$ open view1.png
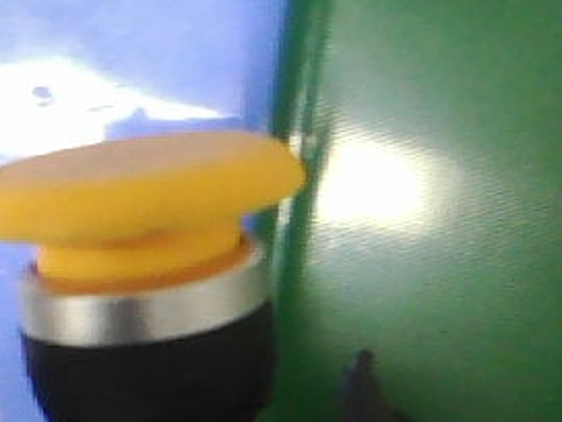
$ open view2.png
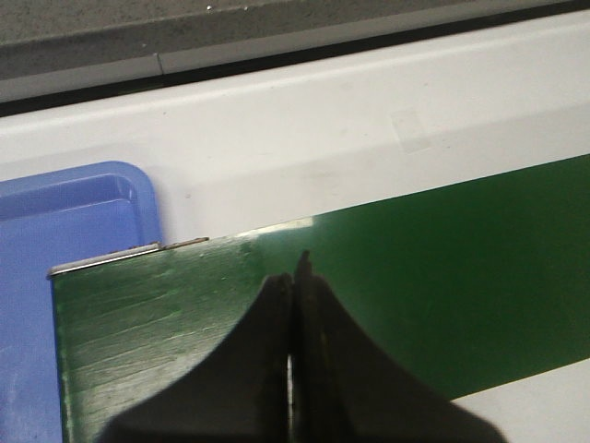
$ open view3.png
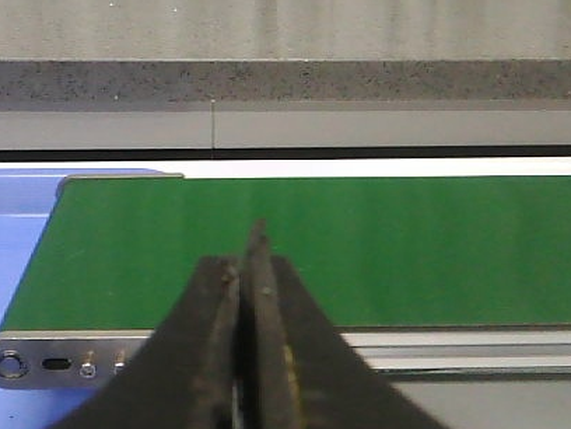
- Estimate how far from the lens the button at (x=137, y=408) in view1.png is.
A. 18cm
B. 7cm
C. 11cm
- C.
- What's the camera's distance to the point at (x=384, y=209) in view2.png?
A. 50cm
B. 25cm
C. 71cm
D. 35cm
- D.
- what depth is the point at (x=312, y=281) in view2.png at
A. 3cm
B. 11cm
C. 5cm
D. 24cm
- B.
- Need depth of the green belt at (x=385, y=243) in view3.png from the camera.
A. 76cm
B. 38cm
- B.
